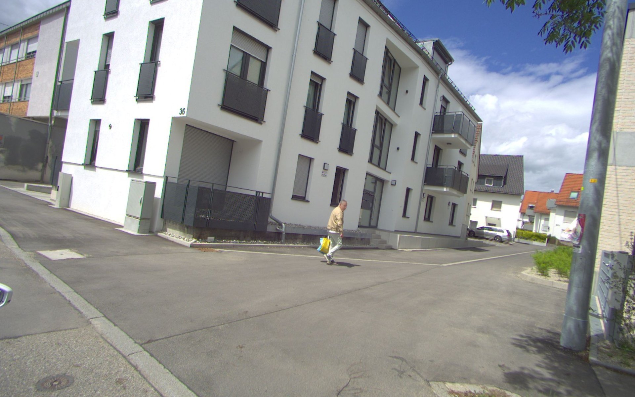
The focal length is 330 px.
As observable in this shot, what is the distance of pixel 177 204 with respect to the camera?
890 centimetres

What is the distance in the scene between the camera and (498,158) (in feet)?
151

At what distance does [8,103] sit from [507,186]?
165 ft

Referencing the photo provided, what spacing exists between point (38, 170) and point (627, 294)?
24.7 m

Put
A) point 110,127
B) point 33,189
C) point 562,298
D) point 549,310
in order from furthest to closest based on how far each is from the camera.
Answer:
point 33,189, point 110,127, point 562,298, point 549,310

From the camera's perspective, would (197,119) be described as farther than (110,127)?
No

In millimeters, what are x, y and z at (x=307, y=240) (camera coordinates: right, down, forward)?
(-411, 1099, 11451)

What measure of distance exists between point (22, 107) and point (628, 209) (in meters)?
31.7

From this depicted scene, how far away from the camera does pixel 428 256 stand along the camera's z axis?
1401 centimetres

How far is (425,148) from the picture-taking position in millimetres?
18536

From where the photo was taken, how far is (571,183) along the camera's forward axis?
49432 mm

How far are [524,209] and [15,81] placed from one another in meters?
89.8

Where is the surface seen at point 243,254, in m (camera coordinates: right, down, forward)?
(-1.92, 1.17, 8.37)

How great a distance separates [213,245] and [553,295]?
892 cm

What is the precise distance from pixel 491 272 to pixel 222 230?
9.24 metres

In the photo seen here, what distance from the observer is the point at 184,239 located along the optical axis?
8593 millimetres

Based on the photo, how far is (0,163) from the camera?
17282mm

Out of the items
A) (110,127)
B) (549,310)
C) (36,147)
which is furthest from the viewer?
(36,147)

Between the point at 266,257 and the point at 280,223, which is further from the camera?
the point at 280,223

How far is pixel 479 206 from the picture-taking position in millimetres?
43353

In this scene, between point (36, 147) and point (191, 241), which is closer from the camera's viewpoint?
point (191, 241)

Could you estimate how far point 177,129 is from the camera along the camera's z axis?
9.29 m

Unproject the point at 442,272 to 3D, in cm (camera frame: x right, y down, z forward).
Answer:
(382, 193, 1006)
